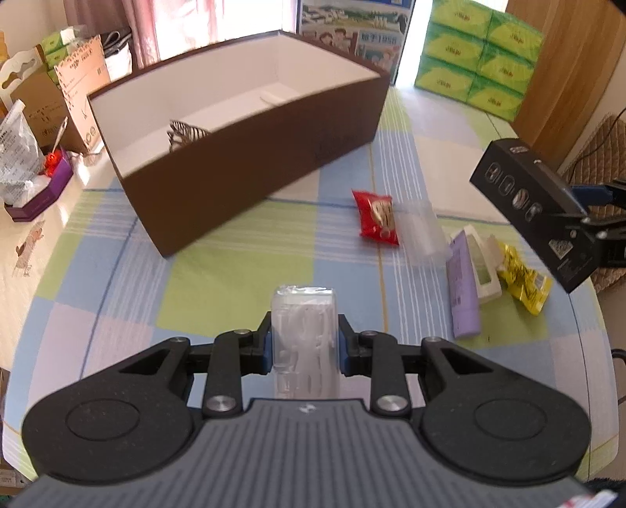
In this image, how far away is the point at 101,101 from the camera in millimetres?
292

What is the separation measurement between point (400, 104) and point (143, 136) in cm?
46.3

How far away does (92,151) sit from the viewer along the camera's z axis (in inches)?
33.90

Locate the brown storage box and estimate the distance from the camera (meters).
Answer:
(250,164), 0.277 meters

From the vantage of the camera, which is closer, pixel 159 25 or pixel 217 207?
pixel 217 207

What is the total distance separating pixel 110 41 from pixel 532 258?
1662mm

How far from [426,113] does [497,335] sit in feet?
1.390

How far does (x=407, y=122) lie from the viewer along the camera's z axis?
1.503ft

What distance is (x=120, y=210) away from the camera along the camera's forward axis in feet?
1.031

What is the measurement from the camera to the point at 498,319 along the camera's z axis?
0.873ft

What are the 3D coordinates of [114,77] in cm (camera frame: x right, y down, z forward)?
(-92.0, -81.6, 97.5)

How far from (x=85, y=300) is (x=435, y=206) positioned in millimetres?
436

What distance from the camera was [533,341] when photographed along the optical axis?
0.249 meters

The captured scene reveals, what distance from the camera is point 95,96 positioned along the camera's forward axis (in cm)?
28.1

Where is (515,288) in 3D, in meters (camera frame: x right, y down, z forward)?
(0.248, 0.048, 0.280)

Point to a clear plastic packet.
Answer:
[304, 332]

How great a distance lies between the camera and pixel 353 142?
381 mm

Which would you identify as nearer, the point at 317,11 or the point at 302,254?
the point at 302,254

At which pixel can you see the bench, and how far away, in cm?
[235, 274], 28.0 cm

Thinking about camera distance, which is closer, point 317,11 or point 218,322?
point 218,322
